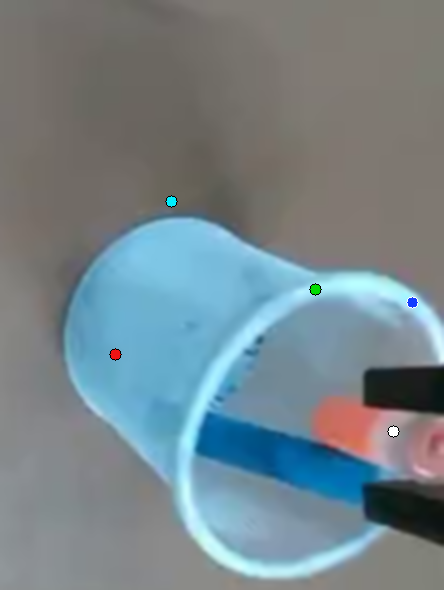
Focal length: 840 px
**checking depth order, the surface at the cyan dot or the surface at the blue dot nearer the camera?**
Looks like the surface at the blue dot.

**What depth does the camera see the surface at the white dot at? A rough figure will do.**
The surface at the white dot sits about 6 inches away.

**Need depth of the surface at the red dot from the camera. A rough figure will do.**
Its depth is about 10 inches.

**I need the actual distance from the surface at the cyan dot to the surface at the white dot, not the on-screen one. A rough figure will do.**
6 inches or so.

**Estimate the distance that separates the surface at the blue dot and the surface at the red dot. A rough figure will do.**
About 4 inches, straight-line.

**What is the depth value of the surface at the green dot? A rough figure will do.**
The camera is 8 inches from the surface at the green dot.

